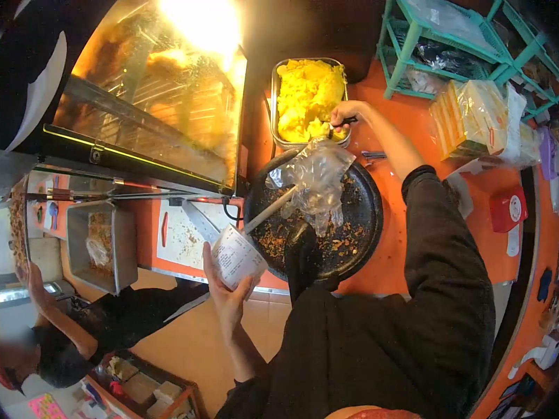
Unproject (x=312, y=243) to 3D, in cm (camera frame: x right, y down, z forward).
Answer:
(8.4, 8.6, 53.4)

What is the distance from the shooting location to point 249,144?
62.2 centimetres

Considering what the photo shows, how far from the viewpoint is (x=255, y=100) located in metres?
0.614

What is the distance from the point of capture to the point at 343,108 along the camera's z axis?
1.502 ft

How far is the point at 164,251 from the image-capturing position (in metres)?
0.654

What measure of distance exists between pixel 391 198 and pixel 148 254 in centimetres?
82.0

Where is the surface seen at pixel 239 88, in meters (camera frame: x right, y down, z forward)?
(-0.100, -0.318, 0.491)

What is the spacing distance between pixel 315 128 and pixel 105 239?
36.84 inches

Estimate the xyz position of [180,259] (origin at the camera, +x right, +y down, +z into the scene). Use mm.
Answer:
(-323, 163, 638)

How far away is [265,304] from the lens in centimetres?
139.0

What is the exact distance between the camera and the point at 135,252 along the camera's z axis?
670 millimetres

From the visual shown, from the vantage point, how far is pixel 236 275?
0.338 m

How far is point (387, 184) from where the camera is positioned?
1.759 feet

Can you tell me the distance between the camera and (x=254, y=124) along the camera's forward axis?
0.617m
